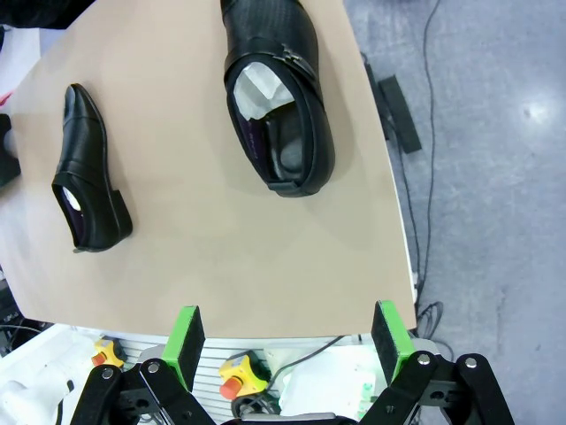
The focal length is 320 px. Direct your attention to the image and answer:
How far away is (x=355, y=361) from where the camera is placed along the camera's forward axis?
534mm

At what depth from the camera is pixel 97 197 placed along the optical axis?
0.406 meters

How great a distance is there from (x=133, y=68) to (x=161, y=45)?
0.190 ft

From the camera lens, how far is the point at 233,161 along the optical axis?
1.245 feet

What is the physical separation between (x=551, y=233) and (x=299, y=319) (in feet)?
4.006

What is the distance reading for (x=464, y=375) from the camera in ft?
0.257

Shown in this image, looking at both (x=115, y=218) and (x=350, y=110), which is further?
(x=115, y=218)

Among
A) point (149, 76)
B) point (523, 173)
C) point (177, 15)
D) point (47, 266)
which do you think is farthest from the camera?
point (523, 173)

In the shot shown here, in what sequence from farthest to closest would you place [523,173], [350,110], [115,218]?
[523,173], [115,218], [350,110]

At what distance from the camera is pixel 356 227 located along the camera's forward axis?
1.157 feet

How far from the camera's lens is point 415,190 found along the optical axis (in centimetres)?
116.3

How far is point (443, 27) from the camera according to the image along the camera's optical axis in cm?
94.1

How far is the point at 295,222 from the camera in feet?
1.231

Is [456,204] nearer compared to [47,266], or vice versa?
[47,266]

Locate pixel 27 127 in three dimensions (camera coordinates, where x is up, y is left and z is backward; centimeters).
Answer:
(20.0, 55.6, -52.1)

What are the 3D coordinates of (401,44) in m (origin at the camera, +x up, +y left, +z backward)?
(0.648, -0.442, -1.020)

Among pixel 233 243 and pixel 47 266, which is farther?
pixel 47 266

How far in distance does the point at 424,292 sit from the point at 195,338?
1321 mm

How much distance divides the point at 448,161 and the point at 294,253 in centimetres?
96.1

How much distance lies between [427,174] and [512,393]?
4.213 ft

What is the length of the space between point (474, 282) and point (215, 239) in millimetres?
1179

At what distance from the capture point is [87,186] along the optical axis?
1.287 ft

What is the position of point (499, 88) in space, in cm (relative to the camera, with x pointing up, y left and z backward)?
(48.6, -80.3, -93.3)
